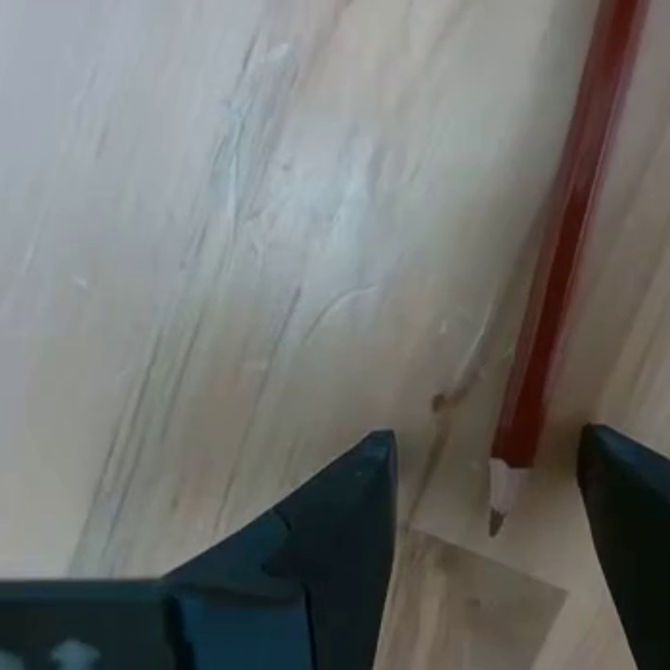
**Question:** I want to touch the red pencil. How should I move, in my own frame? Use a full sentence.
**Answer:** The displacement from the fingertips to the red pencil in the end-effector frame is 1.1 cm right, 4.2 cm up and 0.1 cm back.

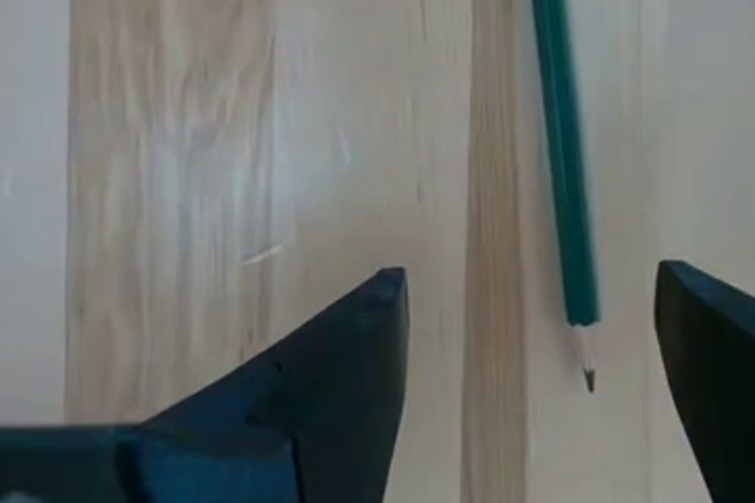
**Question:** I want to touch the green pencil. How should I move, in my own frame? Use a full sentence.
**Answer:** The displacement from the fingertips to the green pencil in the end-effector frame is 1.2 cm right, 0.6 cm up and 4.5 cm forward.

